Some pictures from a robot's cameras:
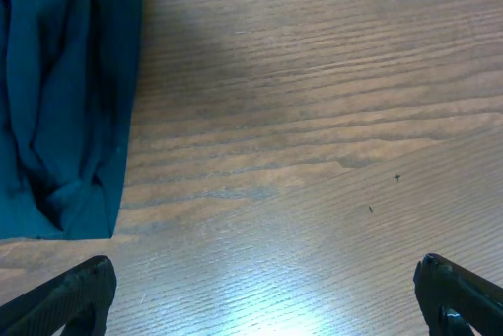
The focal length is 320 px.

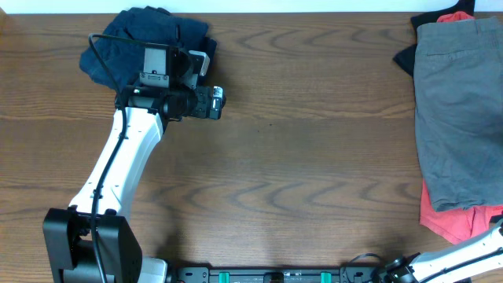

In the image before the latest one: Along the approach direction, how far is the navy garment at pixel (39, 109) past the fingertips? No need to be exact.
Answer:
96 mm
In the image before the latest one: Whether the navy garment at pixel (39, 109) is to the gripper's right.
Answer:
No
